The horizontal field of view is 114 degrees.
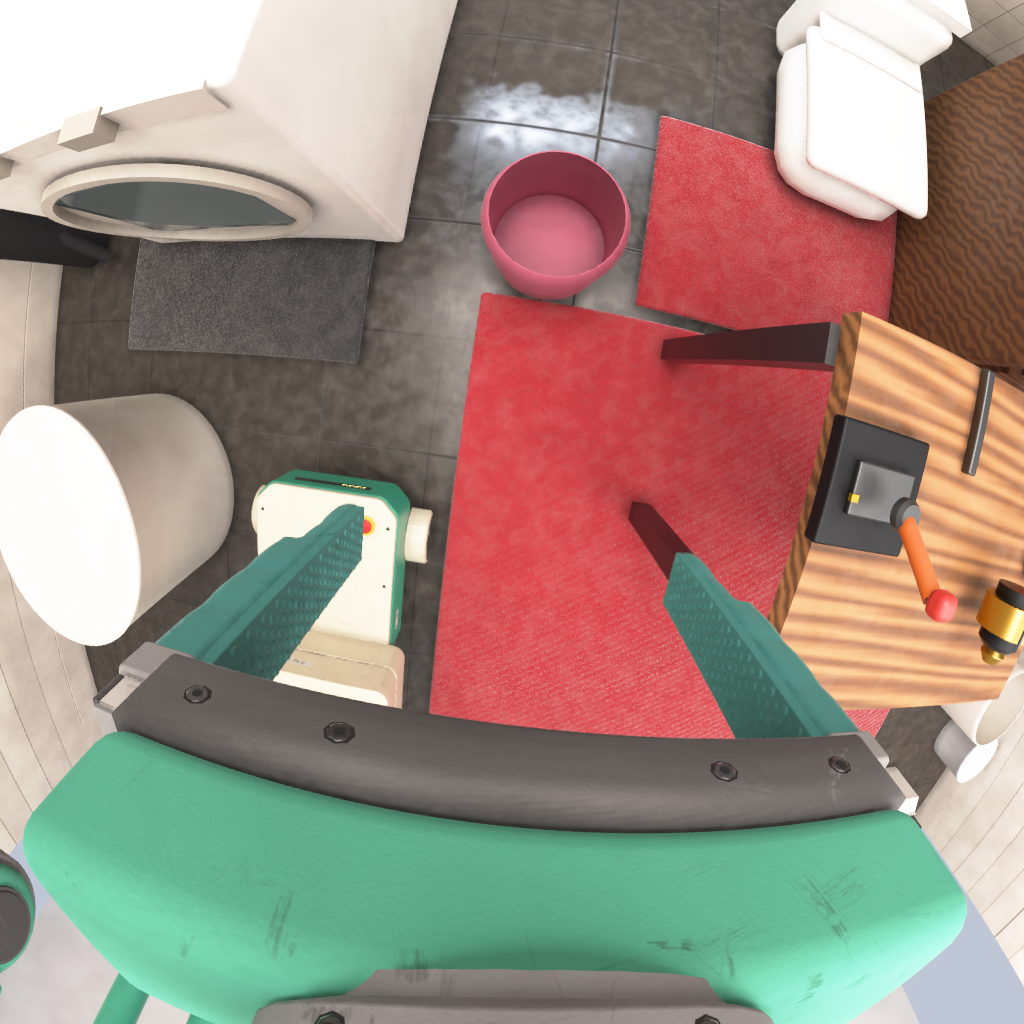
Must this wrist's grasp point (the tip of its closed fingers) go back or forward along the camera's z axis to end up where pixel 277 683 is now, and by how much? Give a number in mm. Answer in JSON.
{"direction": "back", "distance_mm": 134}

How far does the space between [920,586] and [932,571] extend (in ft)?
0.063

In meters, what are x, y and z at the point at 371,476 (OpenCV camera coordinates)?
(-0.371, -0.094, 1.319)

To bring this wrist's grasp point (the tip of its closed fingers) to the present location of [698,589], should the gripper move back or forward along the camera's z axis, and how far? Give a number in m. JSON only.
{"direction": "back", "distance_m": 0.032}

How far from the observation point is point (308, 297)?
1.158 m

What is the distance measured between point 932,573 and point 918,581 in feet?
0.053

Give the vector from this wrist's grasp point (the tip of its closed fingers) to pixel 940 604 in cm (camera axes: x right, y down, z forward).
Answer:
(37.3, 6.3, 12.7)

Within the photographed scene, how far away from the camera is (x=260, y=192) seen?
0.634 metres

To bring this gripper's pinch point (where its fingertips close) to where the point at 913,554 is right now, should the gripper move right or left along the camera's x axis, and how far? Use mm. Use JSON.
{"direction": "right", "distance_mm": 381}

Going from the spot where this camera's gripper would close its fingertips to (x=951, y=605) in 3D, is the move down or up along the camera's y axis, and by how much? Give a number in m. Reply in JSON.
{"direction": "down", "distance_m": 0.064}

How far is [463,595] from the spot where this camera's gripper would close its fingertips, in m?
1.201

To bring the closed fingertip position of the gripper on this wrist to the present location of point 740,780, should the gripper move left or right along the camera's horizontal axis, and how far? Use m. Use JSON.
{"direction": "right", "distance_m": 0.033}

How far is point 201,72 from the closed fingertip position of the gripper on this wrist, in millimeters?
577

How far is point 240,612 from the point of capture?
0.358ft

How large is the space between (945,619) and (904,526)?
106mm

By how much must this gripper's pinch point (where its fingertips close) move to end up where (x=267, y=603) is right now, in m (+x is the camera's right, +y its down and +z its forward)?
(-0.064, 0.004, -0.090)

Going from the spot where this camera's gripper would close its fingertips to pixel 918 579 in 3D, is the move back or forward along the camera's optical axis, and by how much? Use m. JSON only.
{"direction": "forward", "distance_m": 0.164}

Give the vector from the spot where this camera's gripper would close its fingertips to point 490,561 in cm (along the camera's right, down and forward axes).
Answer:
(-5.9, 11.3, 114.5)

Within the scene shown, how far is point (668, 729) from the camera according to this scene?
1515mm

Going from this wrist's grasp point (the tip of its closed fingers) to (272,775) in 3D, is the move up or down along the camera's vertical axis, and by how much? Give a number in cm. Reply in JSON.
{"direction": "down", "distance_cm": 1.6}
